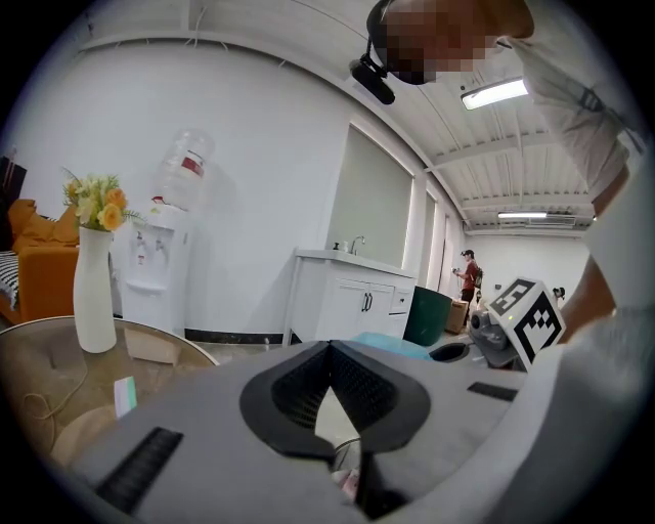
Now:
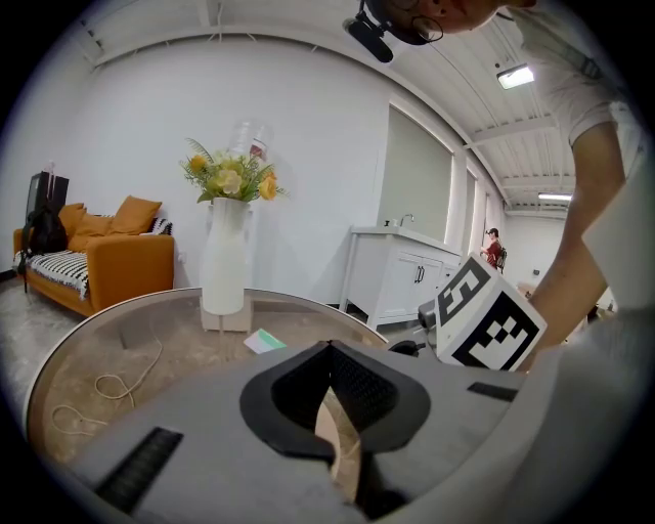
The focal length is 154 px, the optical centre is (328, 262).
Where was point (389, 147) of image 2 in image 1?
[345, 168]
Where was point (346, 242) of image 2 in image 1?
[289, 265]
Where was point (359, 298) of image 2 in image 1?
[300, 328]
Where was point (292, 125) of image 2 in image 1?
[240, 138]
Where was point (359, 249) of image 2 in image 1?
[302, 274]
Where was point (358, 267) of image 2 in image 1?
[300, 294]
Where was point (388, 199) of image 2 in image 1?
[340, 220]
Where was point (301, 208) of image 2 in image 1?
[239, 227]
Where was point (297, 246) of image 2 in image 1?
[233, 269]
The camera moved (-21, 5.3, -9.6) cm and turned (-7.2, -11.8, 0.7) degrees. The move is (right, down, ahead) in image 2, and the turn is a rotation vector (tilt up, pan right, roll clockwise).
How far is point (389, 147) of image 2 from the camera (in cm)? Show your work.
Same point in image 1: (345, 168)
Lens distortion: too large to triangulate
Estimated depth ≈ 144.4 cm
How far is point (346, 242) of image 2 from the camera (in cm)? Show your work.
Same point in image 1: (289, 265)
Lens distortion: small
Corrected for the turn = (289, 265) rotated by (7.2, 11.8, -0.7) degrees = (321, 246)
Disparity in x = 321 - 346 = -25 px
Pixels from centre = 321 - 328 = -7 px
Depth = (focal length · move right - pixels from centre · move ahead) / disparity = (154 · (-21) - (-7) · (-9.6)) / (-25) = (-3234 - 67.2) / (-25) = -3301.2 / (-25) = 132.0 cm
